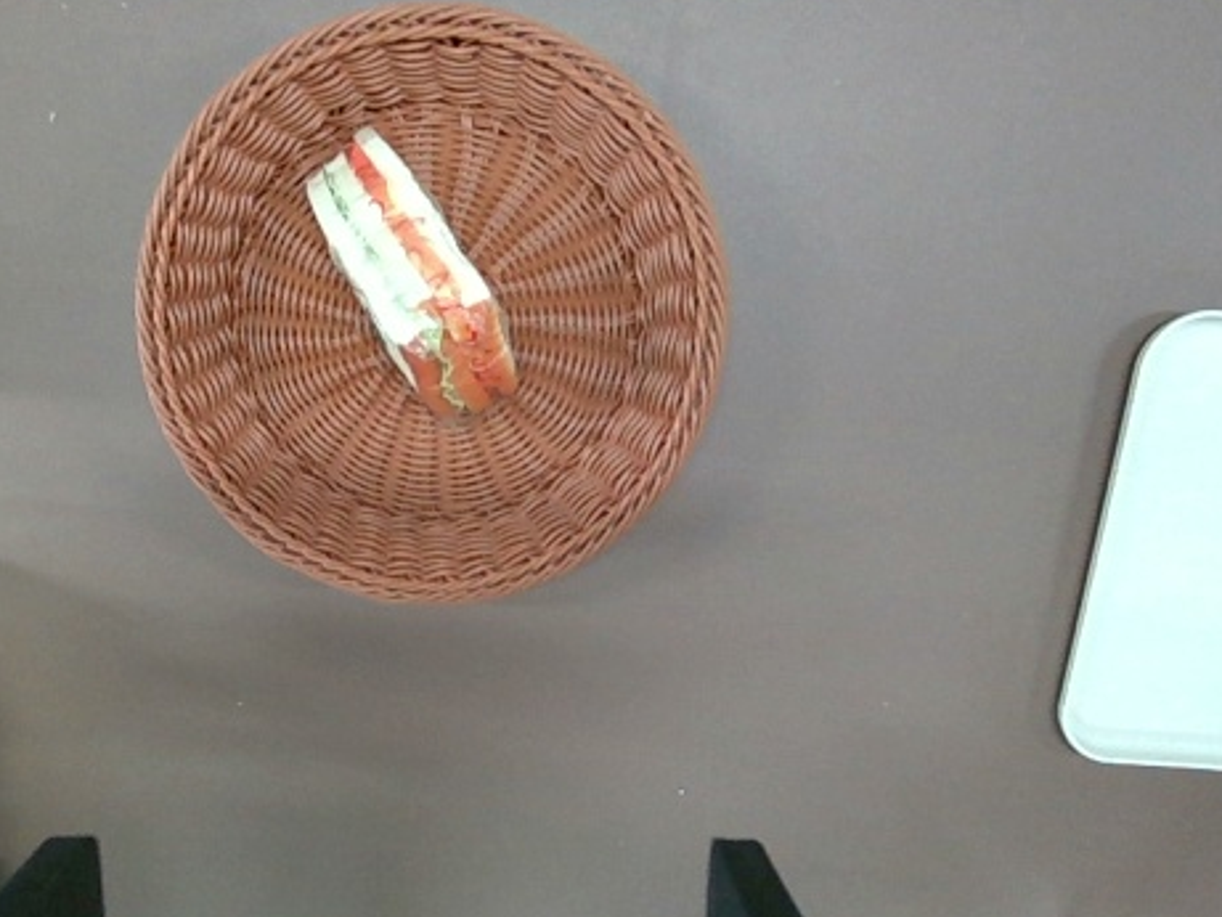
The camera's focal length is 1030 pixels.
[INFO] grip width for the sandwich: 0.049 m.
[INFO] the basket measured width: 0.294 m.
[INFO] the table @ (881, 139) observed depth: 0.535 m.
[INFO] the sandwich actual length: 0.148 m.
